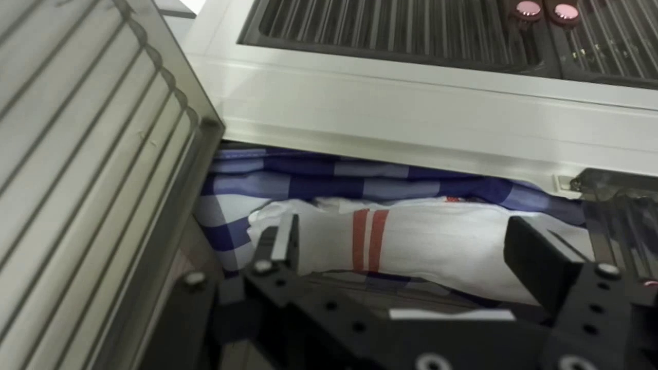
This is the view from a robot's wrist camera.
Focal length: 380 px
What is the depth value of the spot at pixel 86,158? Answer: 14.3 centimeters
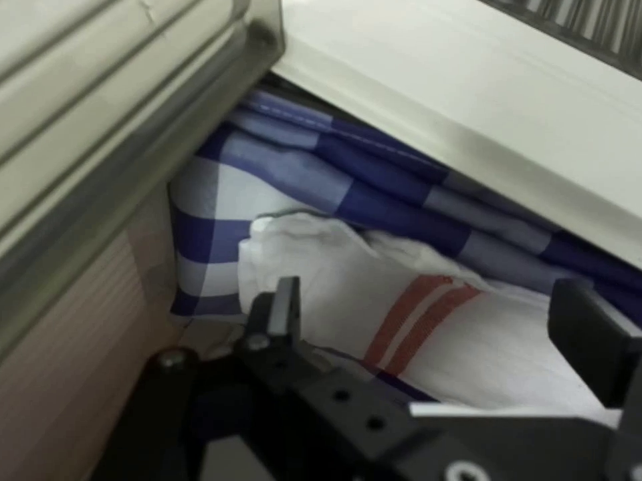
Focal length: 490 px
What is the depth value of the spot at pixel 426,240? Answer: 17.3 centimeters
